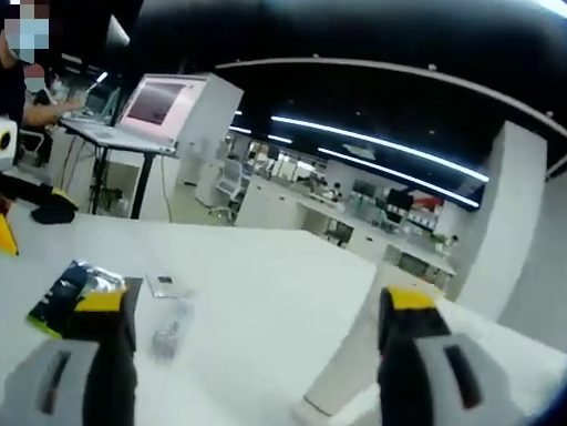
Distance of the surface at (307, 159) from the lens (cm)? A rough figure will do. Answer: Around 539 cm.
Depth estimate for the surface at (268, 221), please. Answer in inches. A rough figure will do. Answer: About 120 in.
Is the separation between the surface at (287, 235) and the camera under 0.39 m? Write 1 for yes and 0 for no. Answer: 0
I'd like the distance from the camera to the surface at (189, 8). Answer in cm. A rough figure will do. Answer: The depth is 49 cm.
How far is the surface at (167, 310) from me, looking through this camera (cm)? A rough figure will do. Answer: Depth: 27 cm.
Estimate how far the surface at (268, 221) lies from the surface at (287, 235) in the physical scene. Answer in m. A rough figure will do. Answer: Somewhere around 2.13 m.
